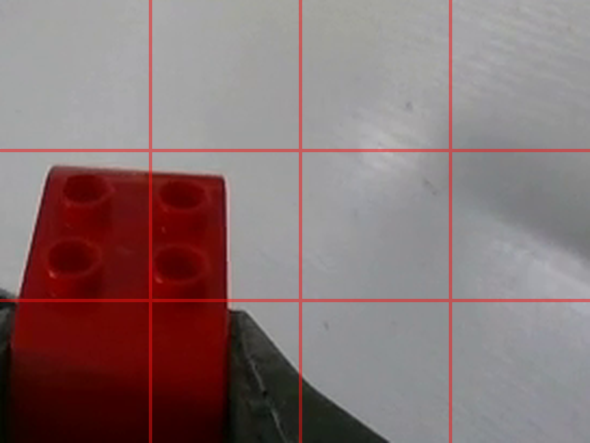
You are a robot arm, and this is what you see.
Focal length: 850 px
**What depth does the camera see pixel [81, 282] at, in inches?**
5.1 in

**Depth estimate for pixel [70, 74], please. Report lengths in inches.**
17.3 in

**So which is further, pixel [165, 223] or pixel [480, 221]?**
Pixel [480, 221]

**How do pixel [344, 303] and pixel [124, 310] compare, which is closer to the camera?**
Pixel [124, 310]

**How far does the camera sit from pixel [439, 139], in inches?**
12.5 in

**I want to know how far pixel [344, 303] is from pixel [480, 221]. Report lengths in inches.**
2.7 in

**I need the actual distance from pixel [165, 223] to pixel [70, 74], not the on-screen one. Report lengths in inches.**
12.6 in

